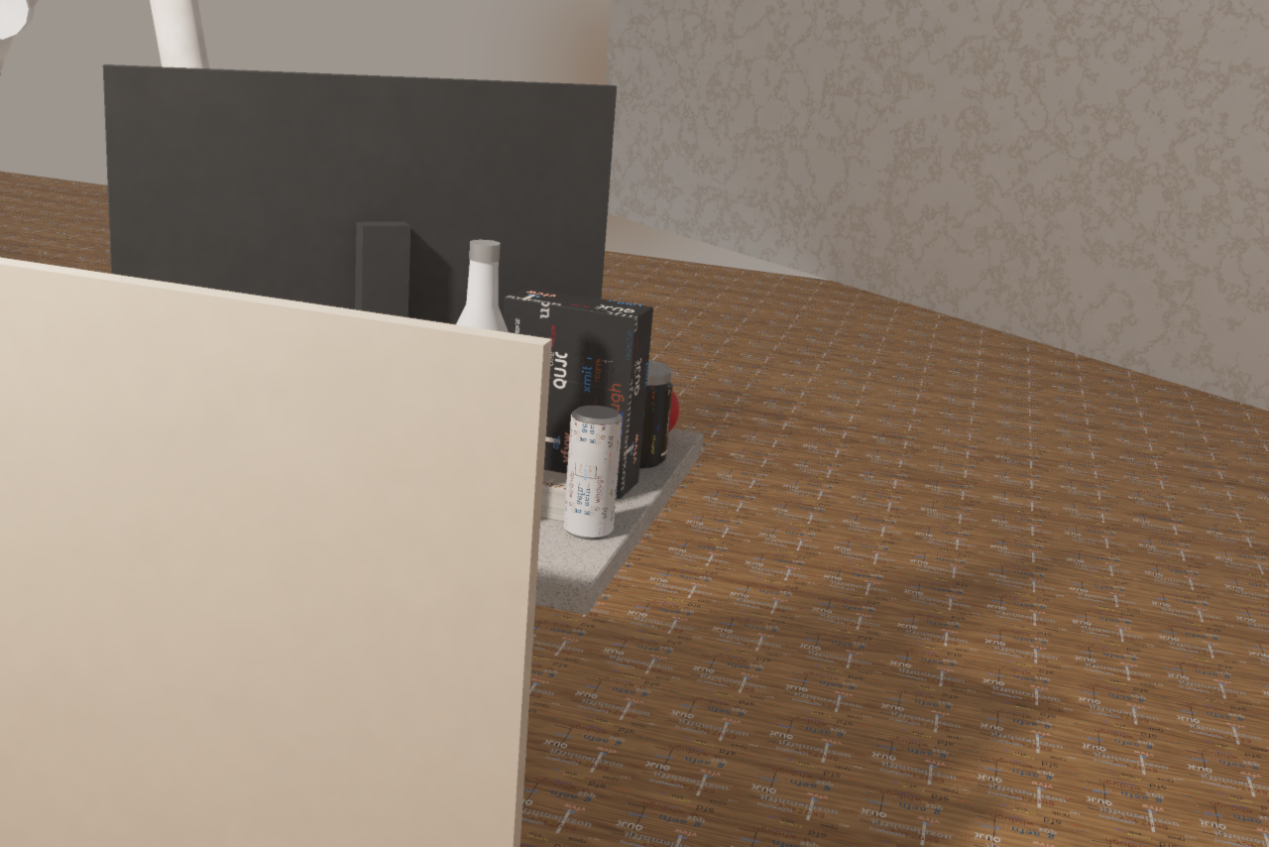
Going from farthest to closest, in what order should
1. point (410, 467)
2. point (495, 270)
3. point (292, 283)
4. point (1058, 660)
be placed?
1. point (1058, 660)
2. point (292, 283)
3. point (495, 270)
4. point (410, 467)

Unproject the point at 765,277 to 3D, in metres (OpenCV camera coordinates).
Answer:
(0.574, -0.639, 5.992)

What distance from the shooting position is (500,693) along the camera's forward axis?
112.7 centimetres

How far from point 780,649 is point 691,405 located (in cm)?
154.8

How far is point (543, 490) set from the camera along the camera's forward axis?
1.48 meters

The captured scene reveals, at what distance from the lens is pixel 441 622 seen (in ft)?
3.68

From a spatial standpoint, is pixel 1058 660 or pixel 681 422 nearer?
pixel 1058 660

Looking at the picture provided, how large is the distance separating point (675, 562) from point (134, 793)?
1821mm

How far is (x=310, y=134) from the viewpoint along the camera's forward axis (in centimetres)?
148.3

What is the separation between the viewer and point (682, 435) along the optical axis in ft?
5.89

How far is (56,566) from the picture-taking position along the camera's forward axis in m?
1.21

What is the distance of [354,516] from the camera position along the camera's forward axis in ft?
3.66

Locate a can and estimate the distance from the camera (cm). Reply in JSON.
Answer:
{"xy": [592, 472], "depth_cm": 141.6}

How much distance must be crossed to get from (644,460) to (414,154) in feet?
1.47

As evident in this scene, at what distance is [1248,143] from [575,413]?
3.82m

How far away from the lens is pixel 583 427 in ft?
4.61

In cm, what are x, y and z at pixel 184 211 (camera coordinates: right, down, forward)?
(-47.5, -22.3, 144.8)

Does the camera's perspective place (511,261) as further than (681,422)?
No
